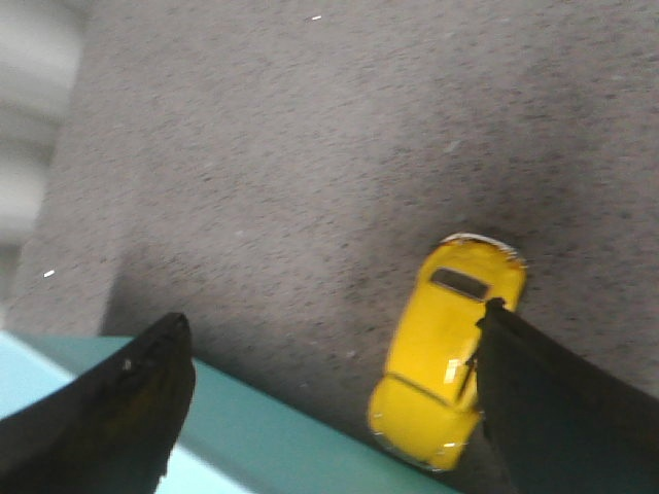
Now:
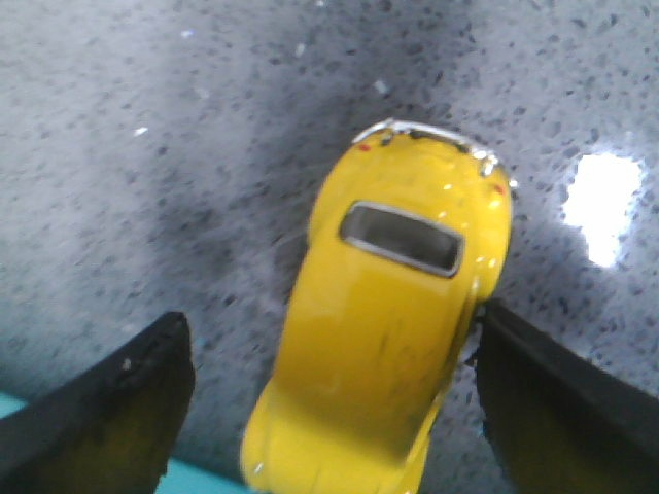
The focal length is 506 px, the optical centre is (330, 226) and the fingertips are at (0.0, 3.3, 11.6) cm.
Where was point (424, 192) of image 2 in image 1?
[474, 265]
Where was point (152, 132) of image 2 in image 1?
[341, 236]
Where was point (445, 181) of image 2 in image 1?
[486, 260]
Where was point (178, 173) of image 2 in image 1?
[351, 257]
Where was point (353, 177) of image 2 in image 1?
[439, 253]
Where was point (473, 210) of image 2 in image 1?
[499, 274]
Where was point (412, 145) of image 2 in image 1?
[471, 244]
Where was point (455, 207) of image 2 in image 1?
[489, 272]
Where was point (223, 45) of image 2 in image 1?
[382, 195]
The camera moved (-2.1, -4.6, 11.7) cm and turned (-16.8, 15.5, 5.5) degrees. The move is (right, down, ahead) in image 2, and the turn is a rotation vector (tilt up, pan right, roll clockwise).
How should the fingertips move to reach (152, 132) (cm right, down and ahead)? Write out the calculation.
In image 1: (341, 236)
Lens distortion: small
With the camera's turn undone = (341, 236) rotated by (16.8, -15.5, -5.5) degrees = (192, 87)
Shift in y = 87 − 132 = -45 px
Pixels from centre = 87 − 226 = -139 px
Depth = (focal length × move down − pixels from centre × move ahead) / shift = (506 × (-4.6) − (-139) × 11.7) / (-45) = (-2327.6 − (-1626.3)) / (-45) = -701.3 / (-45) = 15.6 cm
Right of the camera = (x − centre x) × depth / focal length = (152 − 330) × 15.6 / 506 = -5.5 cm
Down from the camera = (y − centre y) × depth / focal length = (132 − 226) × 15.6 / 506 = -2.9 cm
From the fingertips = (right, down, depth) − fingertips = (-5.5, -2.9, 15.6) − (0.0, 3.3, 11.6) = (-5.5, -6.2, 4.0) cm
Between the fingers? no
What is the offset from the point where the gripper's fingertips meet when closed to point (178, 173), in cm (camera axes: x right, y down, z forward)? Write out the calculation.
In image 1: (351, 257)
Lens distortion: small
With the camera's turn undone = (351, 257) rotated by (16.8, -15.5, -5.5) degrees = (206, 109)
Shift in y = 109 − 173 = -64 px
Pixels from centre = 109 − 226 = -117 px
Depth = (focal length × move down − pixels from centre × move ahead) / shift = (506 × (-4.6) − (-117) × 11.7) / (-64) = (-2327.6 − (-1368.9)) / (-64) = -958.7 / (-64) = 15.0 cm
Right of the camera = (x − centre x) × depth / focal length = (178 − 330) × 15.0 / 506 = -4.5 cm
Down from the camera = (y − centre y) × depth / focal length = (173 − 226) × 15.0 / 506 = -1.6 cm
From the fingertips = (right, down, depth) − fingertips = (-4.5, -1.6, 15.0) − (0.0, 3.3, 11.6) = (-4.5, -4.9, 3.4) cm
Between the fingers? no
